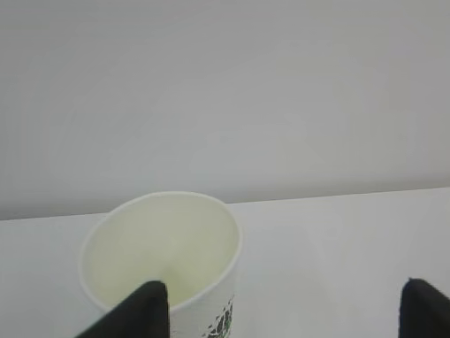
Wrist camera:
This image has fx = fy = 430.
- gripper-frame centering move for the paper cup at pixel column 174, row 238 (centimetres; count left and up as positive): [7, -5]
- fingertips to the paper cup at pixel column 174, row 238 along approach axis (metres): 0.15
